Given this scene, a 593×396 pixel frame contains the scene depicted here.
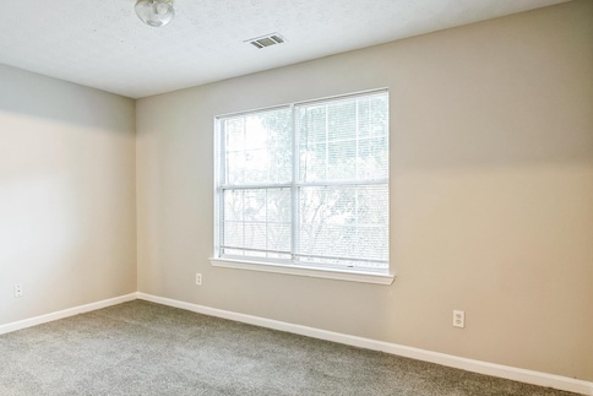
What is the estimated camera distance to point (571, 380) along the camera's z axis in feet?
7.64

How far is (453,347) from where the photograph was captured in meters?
2.69

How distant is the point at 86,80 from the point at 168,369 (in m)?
3.02

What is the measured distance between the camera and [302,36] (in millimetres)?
2857

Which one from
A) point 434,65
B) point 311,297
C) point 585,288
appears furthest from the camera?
point 311,297

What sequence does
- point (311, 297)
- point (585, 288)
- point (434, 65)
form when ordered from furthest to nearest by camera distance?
point (311, 297) > point (434, 65) > point (585, 288)

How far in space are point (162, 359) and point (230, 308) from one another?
1.07 m

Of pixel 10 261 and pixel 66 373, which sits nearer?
pixel 66 373

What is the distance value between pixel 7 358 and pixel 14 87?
2.41 m

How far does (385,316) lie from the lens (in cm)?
295

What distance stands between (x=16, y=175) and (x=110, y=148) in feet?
3.37

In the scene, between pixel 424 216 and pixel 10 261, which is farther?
pixel 10 261

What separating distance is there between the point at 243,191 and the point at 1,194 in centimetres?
222

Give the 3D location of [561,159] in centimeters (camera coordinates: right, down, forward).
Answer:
(166, -24, 239)

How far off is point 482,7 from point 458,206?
4.29 feet

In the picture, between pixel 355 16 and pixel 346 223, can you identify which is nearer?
pixel 355 16

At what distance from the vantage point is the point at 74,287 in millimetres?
3861

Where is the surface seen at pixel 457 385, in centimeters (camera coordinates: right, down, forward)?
(104, 122, 239)

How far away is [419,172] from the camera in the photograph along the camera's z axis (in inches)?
112

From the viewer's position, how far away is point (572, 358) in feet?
7.66

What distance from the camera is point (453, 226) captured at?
2.70 metres

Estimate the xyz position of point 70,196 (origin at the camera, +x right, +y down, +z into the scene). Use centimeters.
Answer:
(-241, -1, 385)

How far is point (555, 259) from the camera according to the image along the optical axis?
94.0 inches
